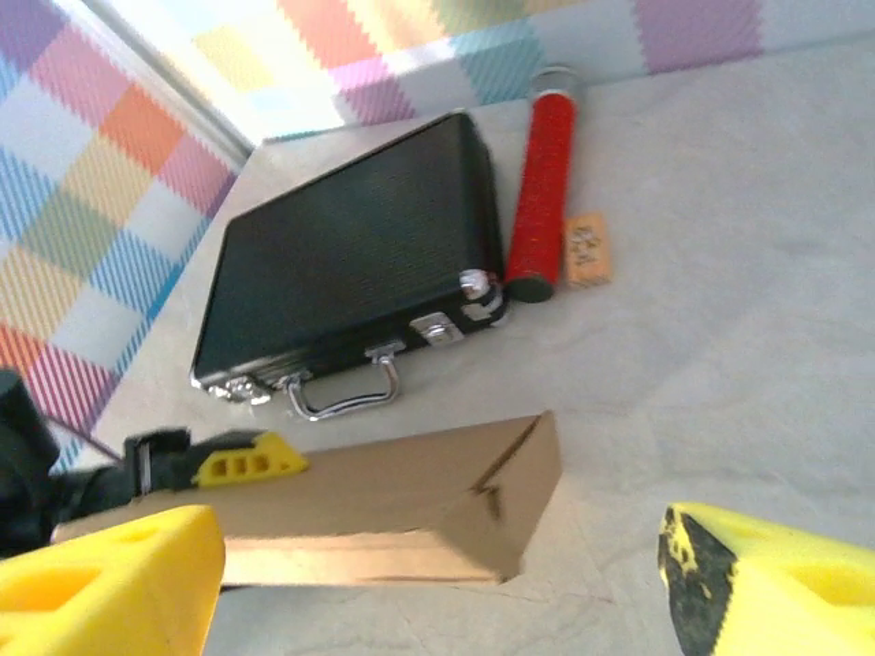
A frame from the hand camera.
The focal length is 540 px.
Someone wants to drag the small tan tag to the box near (383, 499). Do they drag it right or left in the picture?
(A) right (B) left
B
In the wrist camera image, does the small tan tag need to be moved right or left to be at the metal handle?
(A) left (B) right
A
does moving the small tan tag to the box near (383, 499) mean bringing it closer to the camera or farther from the camera?
(A) closer (B) farther
A
In this wrist-camera image, is the box near (383, 499) closer to the camera than the metal handle or farther from it?
(A) farther (B) closer
B
